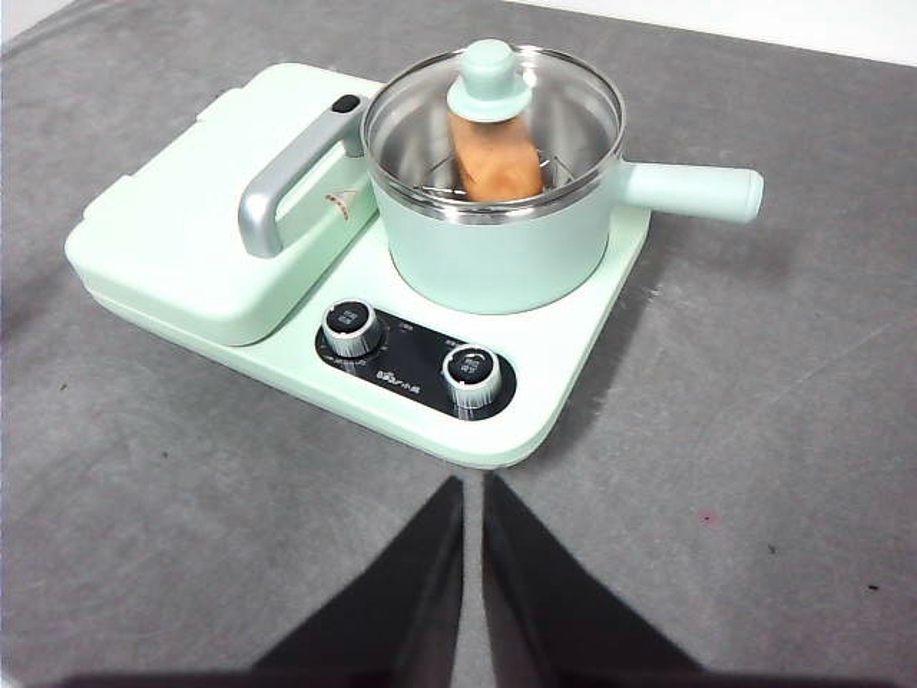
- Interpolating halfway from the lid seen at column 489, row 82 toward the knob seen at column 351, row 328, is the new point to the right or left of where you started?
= left
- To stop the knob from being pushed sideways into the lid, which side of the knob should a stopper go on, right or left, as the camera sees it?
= right
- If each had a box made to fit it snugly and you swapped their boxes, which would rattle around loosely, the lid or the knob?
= the knob
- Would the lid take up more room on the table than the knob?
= yes
